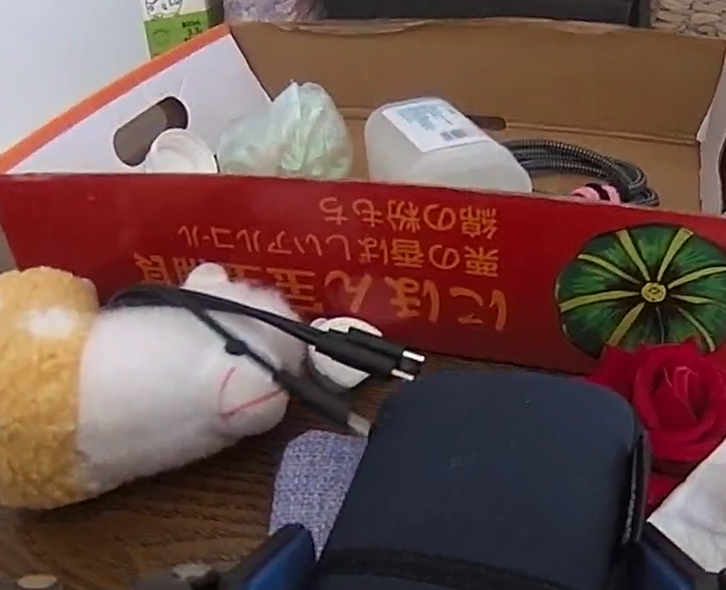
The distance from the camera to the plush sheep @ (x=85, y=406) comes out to 198 mm.
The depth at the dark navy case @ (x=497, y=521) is 118 mm.
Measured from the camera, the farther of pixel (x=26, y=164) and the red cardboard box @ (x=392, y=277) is pixel (x=26, y=164).
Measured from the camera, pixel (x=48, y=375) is 198 mm away.
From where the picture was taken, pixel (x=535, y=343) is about 240 mm away.
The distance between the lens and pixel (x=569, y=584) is 108 mm.
